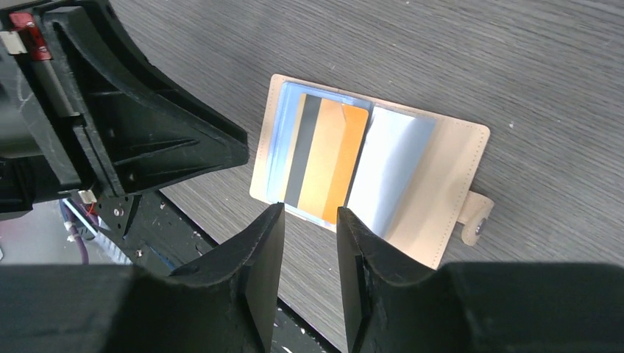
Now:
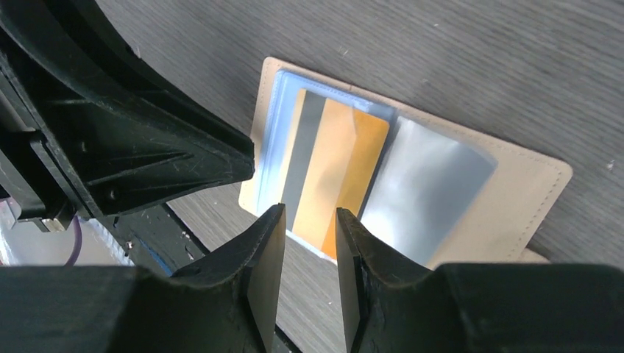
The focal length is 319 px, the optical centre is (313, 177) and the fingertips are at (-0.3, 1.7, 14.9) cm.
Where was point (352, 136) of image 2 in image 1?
[342, 124]
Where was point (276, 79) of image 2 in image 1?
[282, 89]
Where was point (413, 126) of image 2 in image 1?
[384, 112]
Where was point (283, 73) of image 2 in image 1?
[288, 83]
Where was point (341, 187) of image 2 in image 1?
[335, 166]
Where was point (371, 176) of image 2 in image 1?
[357, 153]
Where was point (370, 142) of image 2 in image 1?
[355, 127]
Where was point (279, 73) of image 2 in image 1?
[284, 84]
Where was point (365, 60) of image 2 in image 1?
[347, 71]
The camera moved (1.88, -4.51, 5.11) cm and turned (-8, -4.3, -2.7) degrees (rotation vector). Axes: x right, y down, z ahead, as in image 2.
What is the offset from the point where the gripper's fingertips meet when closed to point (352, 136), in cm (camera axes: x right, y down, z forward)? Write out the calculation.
Match in image 1: (342, 124)
Lens distortion: small
Corrected for the turn = (342, 124) rotated by (8, 4.3, 2.7) degrees = (371, 78)
Disparity in y = 78 - 136 = -58 px
Pixels from centre = 78 - 177 = -99 px
Depth = (focal length * move down - pixels from centre * move ahead) / disparity = (319 * (-4.51) - (-99) * 5.11) / (-58) = (-1438.69 - (-505.89)) / (-58) = -932.8 / (-58) = 16.1 cm
Right of the camera = (x - centre x) * depth / focal length = (352 - 313) * 16.1 / 319 = 2.0 cm
Down from the camera = (y - centre y) * depth / focal length = (136 - 177) * 16.1 / 319 = -2.1 cm
From the fingertips = (right, down, depth) - fingertips = (2.0, -2.1, 16.1) - (-0.3, 1.7, 14.9) = (2.3, -3.8, 1.2) cm
Between the fingers? no
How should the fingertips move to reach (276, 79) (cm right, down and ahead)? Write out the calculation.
Match in image 1: (282, 89)
Lens distortion: small
Corrected for the turn = (282, 89) rotated by (8, 4.3, 2.7) degrees = (311, 38)
Disparity in y = 38 - 79 = -41 px
Pixels from centre = 38 - 177 = -139 px
Depth = (focal length * move down - pixels from centre * move ahead) / disparity = (319 * (-4.51) - (-139) * 5.11) / (-41) = (-1438.69 - (-710.29)) / (-41) = -728.4 / (-41) = 17.8 cm
Right of the camera = (x - centre x) * depth / focal length = (276 - 313) * 17.8 / 319 = -2.1 cm
Down from the camera = (y - centre y) * depth / focal length = (79 - 177) * 17.8 / 319 = -5.5 cm
From the fingertips = (right, down, depth) - fingertips = (-2.1, -5.5, 17.8) - (-0.3, 1.7, 14.9) = (-1.8, -7.2, 2.9) cm
Between the fingers? no
